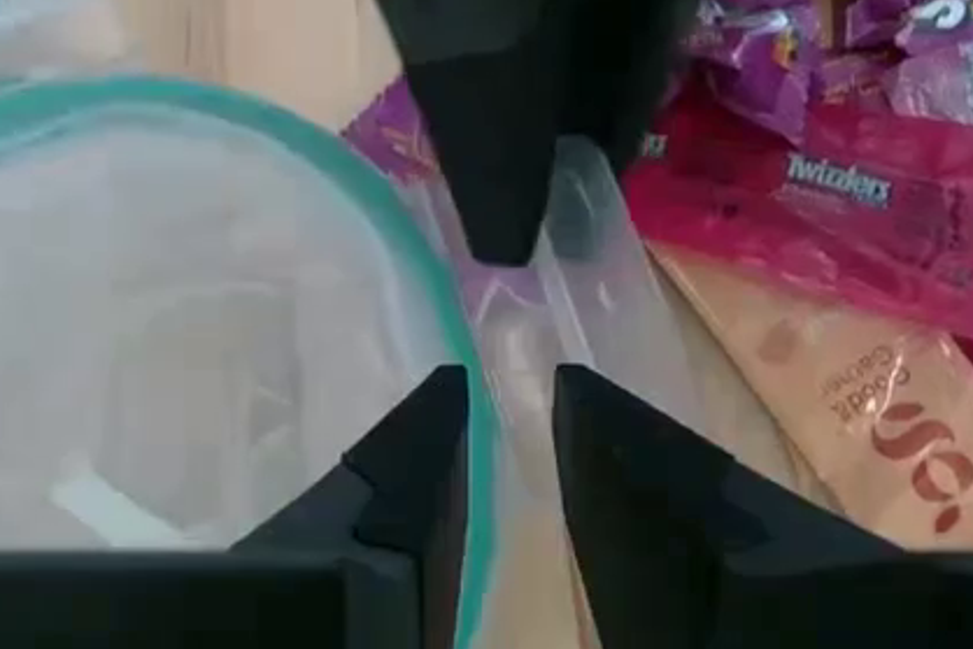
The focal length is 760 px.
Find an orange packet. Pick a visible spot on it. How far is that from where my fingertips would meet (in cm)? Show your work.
Where the fingertips would meet: at (520, 403), depth ≈ 11.0 cm
Orange packet: at (939, 466), depth ≈ 19.4 cm
Ahead = object depth - fingertip depth = 19.4 - 11.0 = 8.4 cm
Right of the fingertips ≈ 11.7 cm
Down from the fingertips ≈ 3.2 cm
Total distance = √(ahead² + right² + down²) = √(8.4² + 11.7² + 3.2²) = 14.8 cm
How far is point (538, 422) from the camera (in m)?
0.217
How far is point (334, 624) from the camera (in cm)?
3.5
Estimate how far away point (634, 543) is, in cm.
7.3
